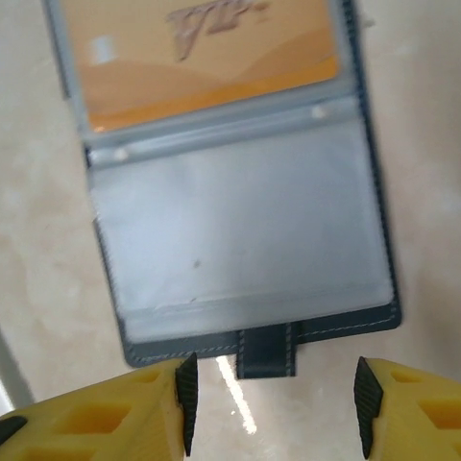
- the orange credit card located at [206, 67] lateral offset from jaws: left by 2.3 centimetres
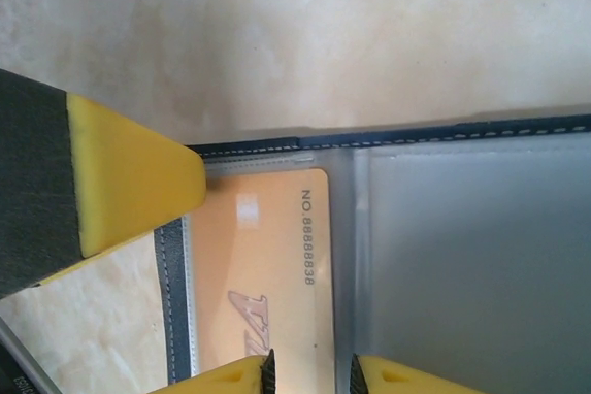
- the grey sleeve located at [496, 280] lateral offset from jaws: right by 4.0 centimetres
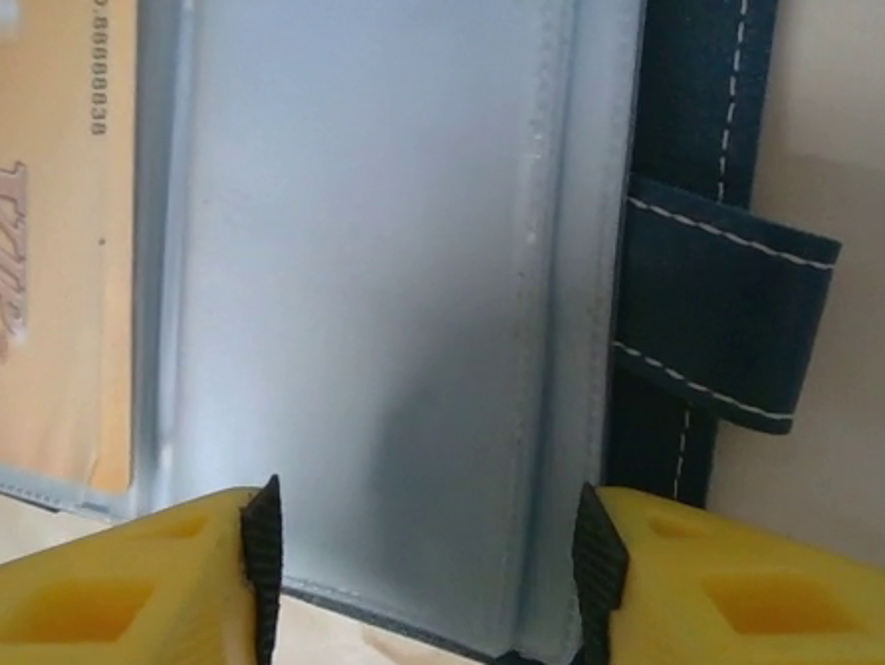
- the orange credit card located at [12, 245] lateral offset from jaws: left by 6.9 centimetres
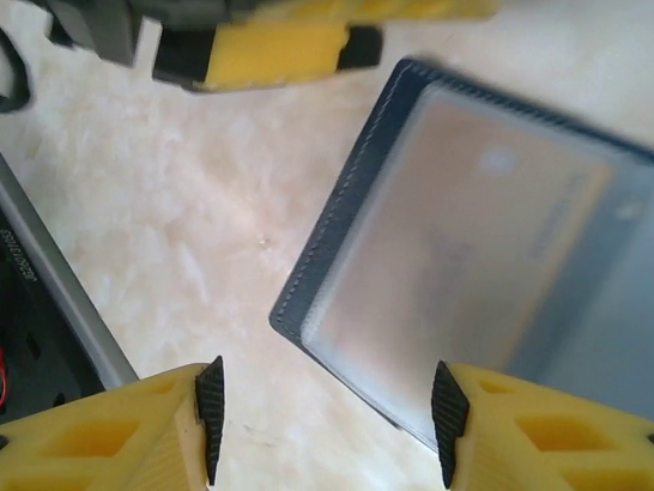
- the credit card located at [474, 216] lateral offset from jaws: right by 4.4 centimetres
